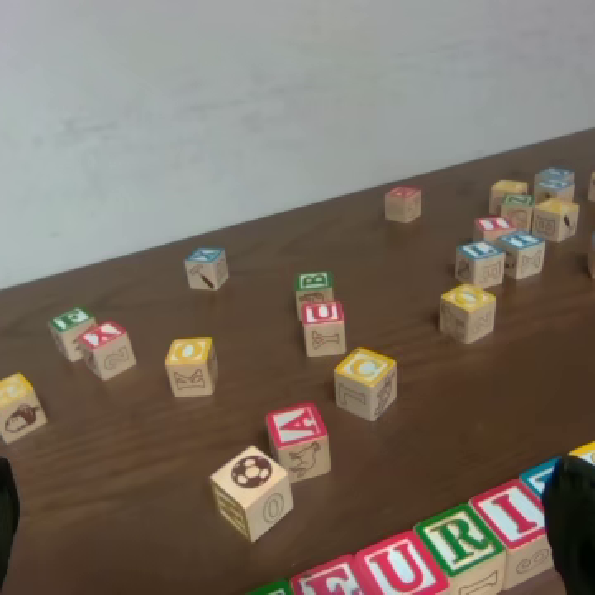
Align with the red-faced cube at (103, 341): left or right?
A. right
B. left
B
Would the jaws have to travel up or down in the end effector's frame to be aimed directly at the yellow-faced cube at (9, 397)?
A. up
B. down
B
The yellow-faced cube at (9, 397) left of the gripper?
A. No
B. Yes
B
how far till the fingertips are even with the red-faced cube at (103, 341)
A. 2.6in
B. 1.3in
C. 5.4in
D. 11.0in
D
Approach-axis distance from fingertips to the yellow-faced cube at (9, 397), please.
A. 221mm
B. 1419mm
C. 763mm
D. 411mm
A
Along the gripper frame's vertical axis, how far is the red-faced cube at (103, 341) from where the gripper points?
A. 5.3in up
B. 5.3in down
B
